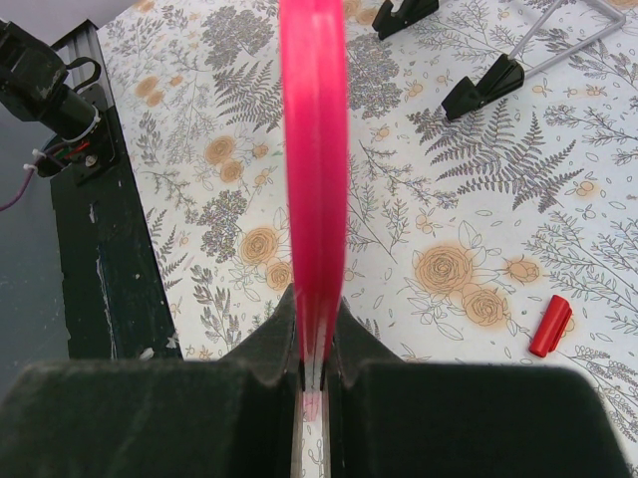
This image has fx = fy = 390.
| more remote of the small red cap at column 550, row 325 and the spot at column 443, row 188 | The spot at column 443, row 188 |
| more remote of the spot at column 438, row 151 and the spot at column 71, row 283 | The spot at column 71, row 283 |
| more remote of the spot at column 516, row 243 and the spot at column 97, row 298 | The spot at column 97, row 298 |
| the spot at column 594, row 61 range from camera | 335 millimetres |
| the spot at column 371, row 109 range from camera | 400 millimetres |
